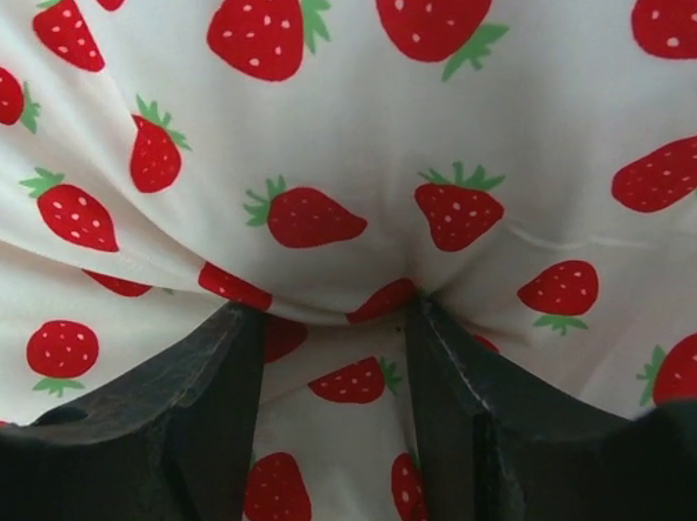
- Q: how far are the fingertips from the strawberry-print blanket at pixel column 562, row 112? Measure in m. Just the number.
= 0.072
